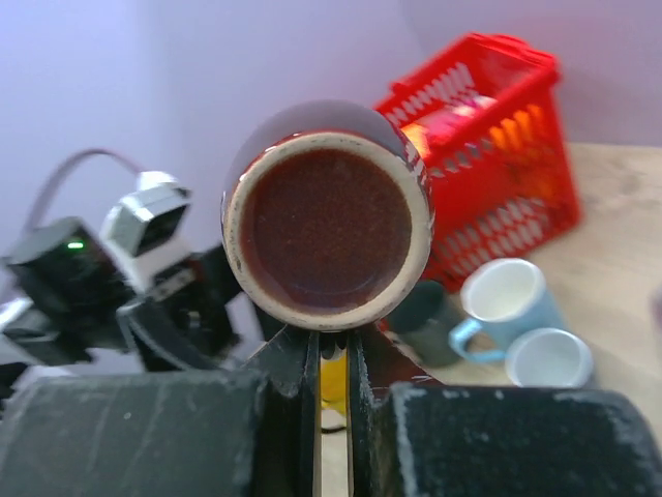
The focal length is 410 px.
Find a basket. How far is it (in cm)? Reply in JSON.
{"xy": [504, 196], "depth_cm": 51.6}
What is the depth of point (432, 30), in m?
0.785
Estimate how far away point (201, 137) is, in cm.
73.5
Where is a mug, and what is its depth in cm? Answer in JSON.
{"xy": [507, 297], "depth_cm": 46.1}
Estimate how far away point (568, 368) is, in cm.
38.9
